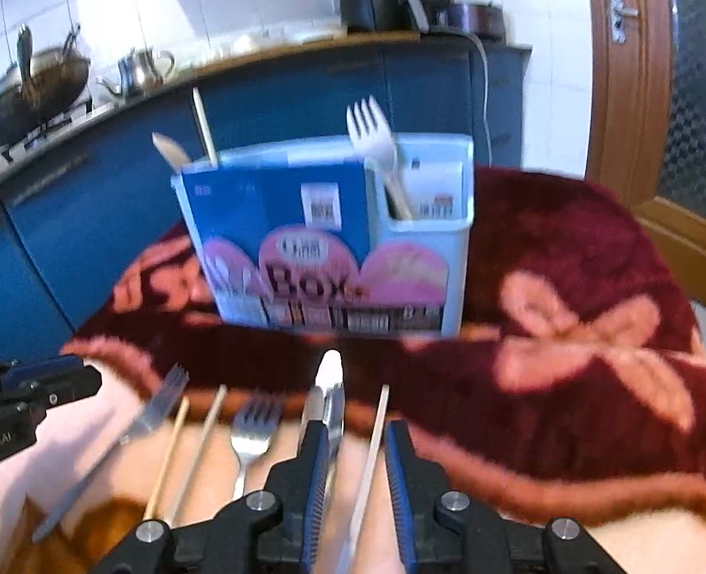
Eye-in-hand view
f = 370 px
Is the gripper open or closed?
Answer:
It's open.
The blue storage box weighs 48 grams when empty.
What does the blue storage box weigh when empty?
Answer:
It weighs 48 grams when empty.
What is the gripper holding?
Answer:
Nothing.
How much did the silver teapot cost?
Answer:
I can't tell the teapot's price from the photo.
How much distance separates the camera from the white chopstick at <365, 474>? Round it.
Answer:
16 centimetres
